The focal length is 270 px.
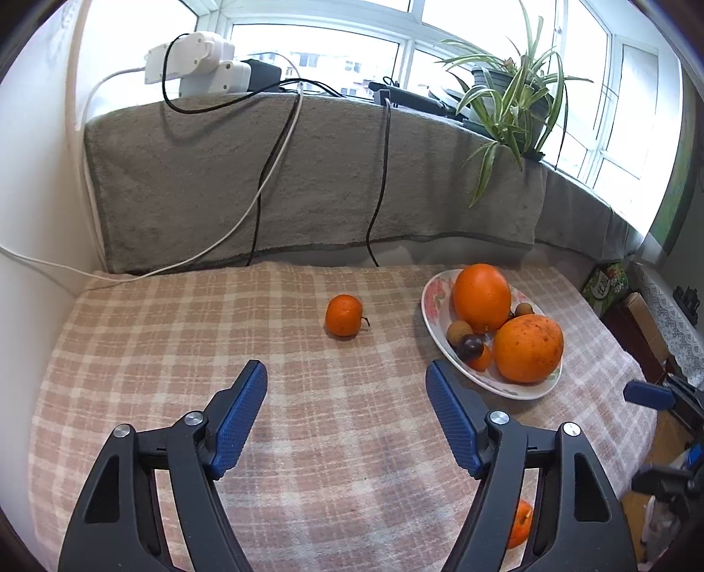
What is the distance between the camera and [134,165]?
0.651 ft

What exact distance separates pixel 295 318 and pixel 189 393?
122mm

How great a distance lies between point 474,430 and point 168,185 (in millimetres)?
324

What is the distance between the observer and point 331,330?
23.9 cm

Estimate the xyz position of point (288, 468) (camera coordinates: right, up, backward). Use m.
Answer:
(-0.039, -0.119, -0.151)

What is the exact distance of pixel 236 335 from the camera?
8.96 inches

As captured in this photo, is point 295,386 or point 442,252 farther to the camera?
point 442,252

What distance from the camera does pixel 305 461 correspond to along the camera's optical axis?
0.157m

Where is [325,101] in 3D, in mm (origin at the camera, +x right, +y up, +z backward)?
(-21, 191, -222)

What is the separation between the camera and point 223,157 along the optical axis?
9.07 inches

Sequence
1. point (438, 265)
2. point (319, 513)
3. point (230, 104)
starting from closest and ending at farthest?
1. point (319, 513)
2. point (230, 104)
3. point (438, 265)

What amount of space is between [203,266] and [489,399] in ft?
1.158

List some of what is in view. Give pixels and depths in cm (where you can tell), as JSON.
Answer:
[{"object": "dark plum", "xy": [470, 346], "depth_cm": 21.2}, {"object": "power strip", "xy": [198, 66]}, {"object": "floral plate", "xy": [434, 304], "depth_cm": 26.7}, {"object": "grey towel", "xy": [264, 176], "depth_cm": 25.7}]

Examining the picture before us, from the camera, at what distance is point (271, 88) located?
0.203m

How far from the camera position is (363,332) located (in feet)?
0.845

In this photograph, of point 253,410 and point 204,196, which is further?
point 204,196

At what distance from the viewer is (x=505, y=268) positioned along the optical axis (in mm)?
413

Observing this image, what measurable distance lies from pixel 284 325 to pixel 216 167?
6.99 inches
